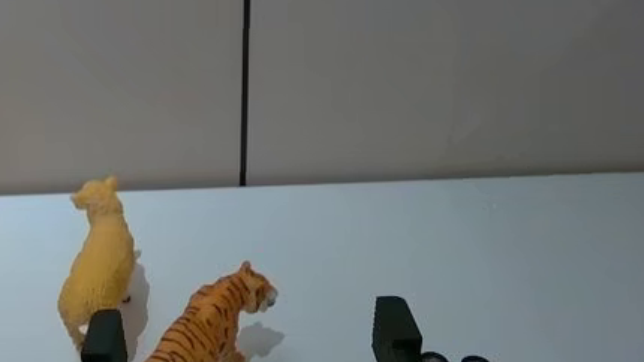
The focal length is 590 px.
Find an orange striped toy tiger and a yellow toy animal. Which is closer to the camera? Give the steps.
Orange striped toy tiger: pixel (198, 338), depth ≈ 23.9 cm
Yellow toy animal: pixel (98, 281), depth ≈ 26.3 cm
Compare the depths: 23.9 < 26.3
Closer to the camera: orange striped toy tiger
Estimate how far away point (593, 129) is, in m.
0.423
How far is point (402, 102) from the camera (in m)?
0.397
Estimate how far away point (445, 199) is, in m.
0.412
